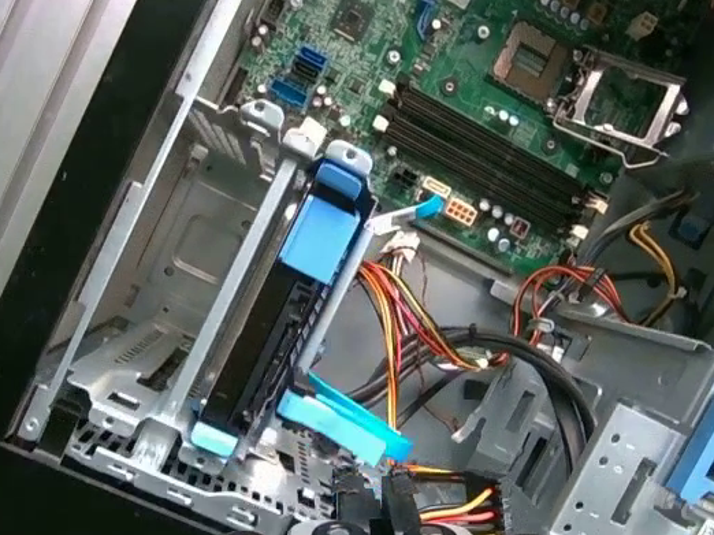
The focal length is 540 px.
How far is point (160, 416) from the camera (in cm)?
19.9
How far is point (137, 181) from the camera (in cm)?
17.9
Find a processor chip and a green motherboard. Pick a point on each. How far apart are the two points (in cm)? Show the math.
Processor chip: pixel (530, 64), depth ≈ 33.7 cm
Green motherboard: pixel (469, 43), depth ≈ 33.2 cm
Difference in the image plane ≈ 4.1 cm
Depth difference = 33.7 − 33.2 = 0.5 cm
Total distance = √(difference in the image plane² + depth difference²) = √(4.1² + 0.5²) = 4.1 cm
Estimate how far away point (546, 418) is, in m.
0.37
